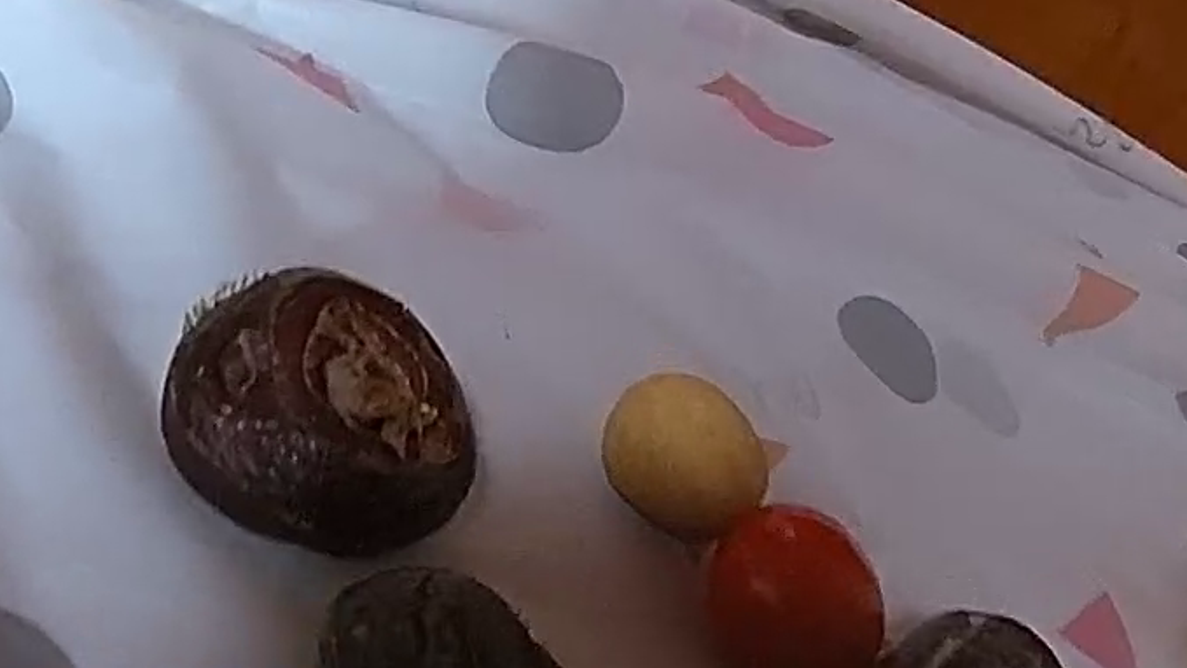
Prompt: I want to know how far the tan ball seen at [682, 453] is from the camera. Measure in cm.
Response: approx. 16.9 centimeters

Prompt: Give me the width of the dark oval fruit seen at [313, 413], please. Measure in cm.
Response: approx. 4.4 centimeters

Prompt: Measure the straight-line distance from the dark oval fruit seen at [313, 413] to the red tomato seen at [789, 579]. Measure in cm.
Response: approx. 7.3 centimeters

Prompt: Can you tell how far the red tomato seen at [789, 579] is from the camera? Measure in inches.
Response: approx. 6.1 inches

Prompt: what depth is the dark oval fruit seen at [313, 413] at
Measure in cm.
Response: approx. 13.8 centimeters

